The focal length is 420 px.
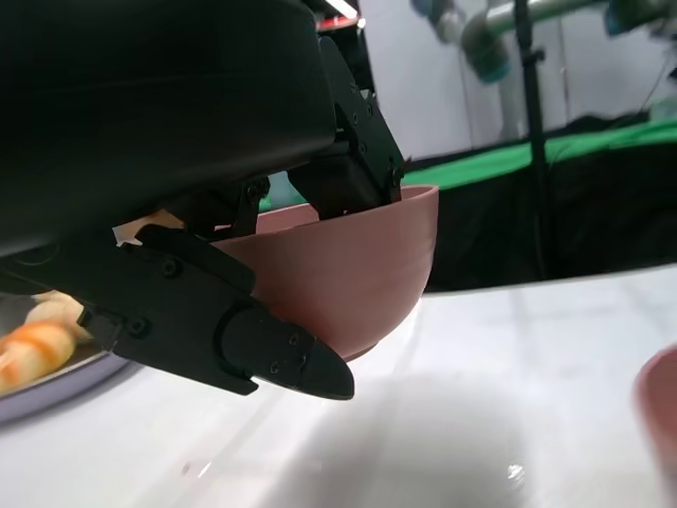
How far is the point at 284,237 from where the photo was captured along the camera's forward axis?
113 millimetres

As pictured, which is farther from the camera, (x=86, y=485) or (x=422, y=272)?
(x=86, y=485)

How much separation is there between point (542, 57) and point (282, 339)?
843 mm

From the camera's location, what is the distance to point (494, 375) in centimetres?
26.2

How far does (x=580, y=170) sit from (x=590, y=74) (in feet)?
5.593

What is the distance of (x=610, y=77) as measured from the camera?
206.6 centimetres

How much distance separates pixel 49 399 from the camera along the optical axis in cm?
33.1

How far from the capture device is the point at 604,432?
0.636 ft

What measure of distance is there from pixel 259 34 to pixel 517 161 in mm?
898

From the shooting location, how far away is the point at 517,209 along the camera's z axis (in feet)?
2.755

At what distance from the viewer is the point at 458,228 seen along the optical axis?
88.8cm

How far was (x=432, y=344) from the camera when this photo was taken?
0.327 meters

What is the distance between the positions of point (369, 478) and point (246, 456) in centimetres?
7.6

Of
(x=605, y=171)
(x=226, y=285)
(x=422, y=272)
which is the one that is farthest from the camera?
(x=605, y=171)

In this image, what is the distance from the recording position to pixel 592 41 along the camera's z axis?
206.0 centimetres

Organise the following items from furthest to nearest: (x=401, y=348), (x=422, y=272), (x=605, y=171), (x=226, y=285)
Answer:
(x=605, y=171)
(x=401, y=348)
(x=422, y=272)
(x=226, y=285)

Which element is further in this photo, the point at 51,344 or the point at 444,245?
the point at 444,245

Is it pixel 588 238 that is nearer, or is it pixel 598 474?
pixel 598 474

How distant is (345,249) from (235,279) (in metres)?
0.033

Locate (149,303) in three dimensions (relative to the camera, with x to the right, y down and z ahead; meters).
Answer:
(-0.040, 0.010, 0.085)

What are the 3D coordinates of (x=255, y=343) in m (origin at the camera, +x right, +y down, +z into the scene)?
(-0.021, 0.022, 0.101)

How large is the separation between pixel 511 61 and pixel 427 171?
0.916 metres

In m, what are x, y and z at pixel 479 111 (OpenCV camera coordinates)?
(0.693, -0.729, 2.136)
